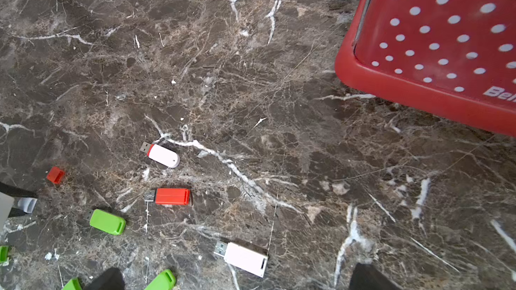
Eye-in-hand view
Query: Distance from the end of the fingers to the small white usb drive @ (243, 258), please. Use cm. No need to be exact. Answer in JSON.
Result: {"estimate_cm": 15}
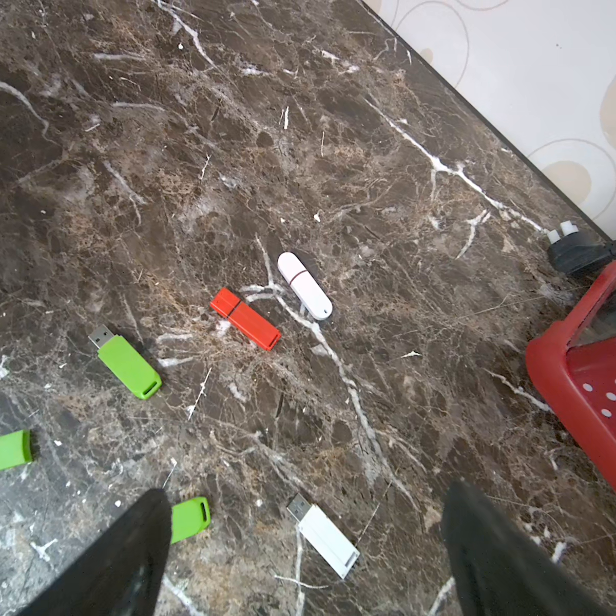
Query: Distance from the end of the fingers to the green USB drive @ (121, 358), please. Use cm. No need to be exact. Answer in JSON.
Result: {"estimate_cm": 18}
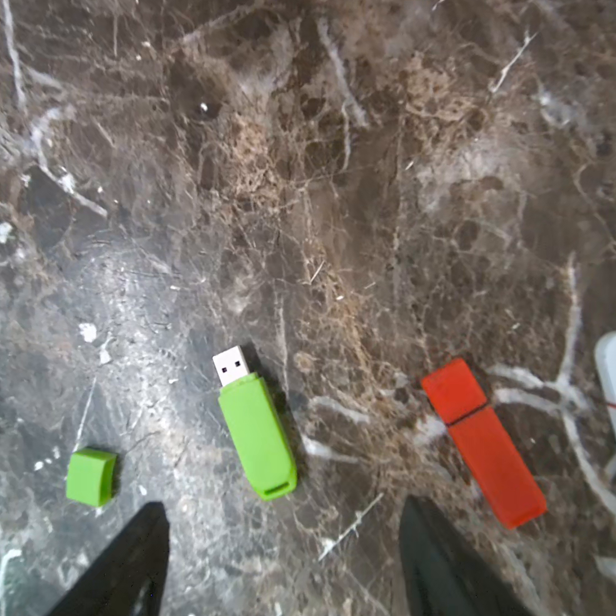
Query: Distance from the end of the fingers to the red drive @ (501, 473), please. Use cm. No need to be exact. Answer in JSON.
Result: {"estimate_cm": 8}
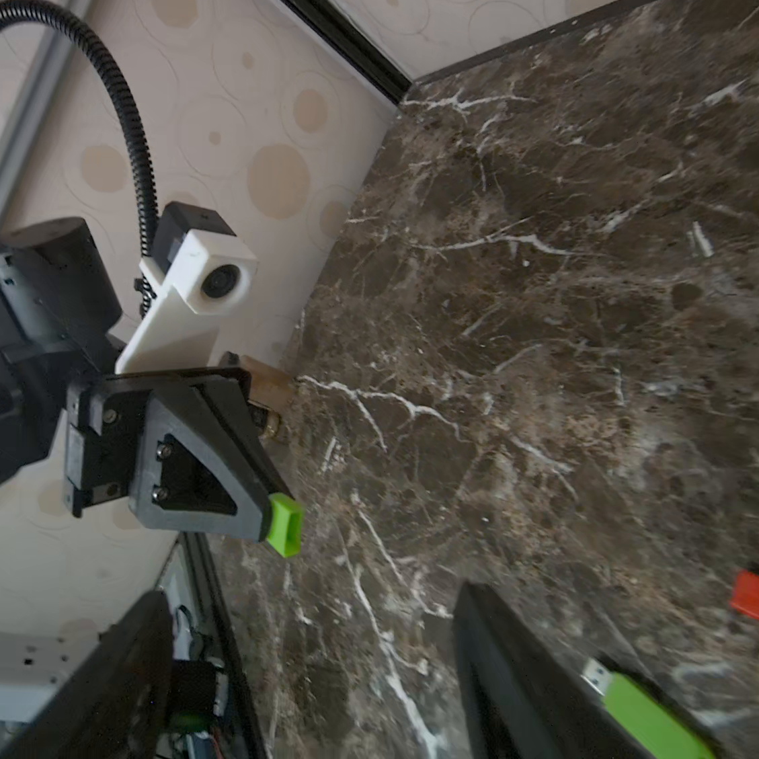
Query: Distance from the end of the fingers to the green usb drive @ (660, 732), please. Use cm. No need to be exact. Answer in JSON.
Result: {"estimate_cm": 23}
